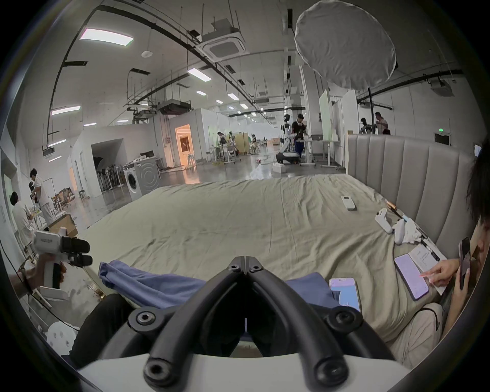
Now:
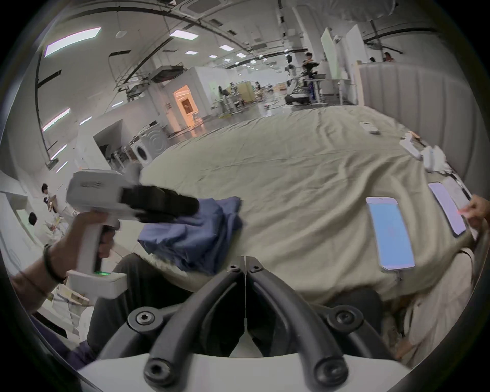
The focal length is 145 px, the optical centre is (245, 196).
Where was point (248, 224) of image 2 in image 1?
hidden
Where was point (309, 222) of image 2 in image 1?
hidden
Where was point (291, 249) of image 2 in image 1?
hidden
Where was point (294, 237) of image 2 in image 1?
hidden
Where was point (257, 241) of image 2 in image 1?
hidden
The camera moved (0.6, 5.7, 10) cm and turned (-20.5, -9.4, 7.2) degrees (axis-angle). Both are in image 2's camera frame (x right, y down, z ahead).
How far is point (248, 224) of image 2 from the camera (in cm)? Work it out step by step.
In image 1: hidden, so can't triangulate
Depth ≈ 27.6 cm
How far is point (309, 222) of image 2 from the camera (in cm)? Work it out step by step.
In image 1: hidden, so can't triangulate
Depth ≈ 23.4 cm
